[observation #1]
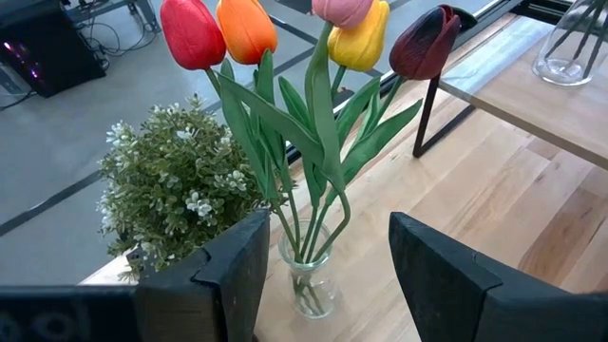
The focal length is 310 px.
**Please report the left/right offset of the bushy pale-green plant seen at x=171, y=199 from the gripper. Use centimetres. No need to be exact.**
Left by 12 centimetres

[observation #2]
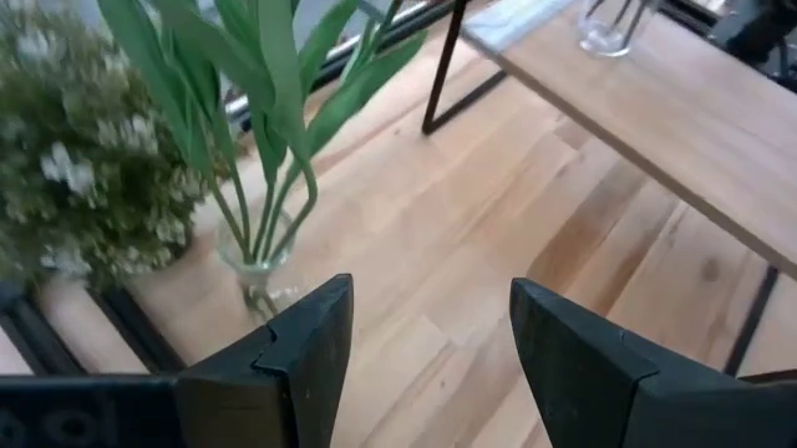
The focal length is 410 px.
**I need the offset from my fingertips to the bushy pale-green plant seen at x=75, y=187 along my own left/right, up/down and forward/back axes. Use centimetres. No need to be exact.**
Left by 17 centimetres, up by 1 centimetre and forward by 9 centimetres

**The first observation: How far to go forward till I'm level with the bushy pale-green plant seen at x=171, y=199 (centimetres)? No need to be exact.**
~13 centimetres

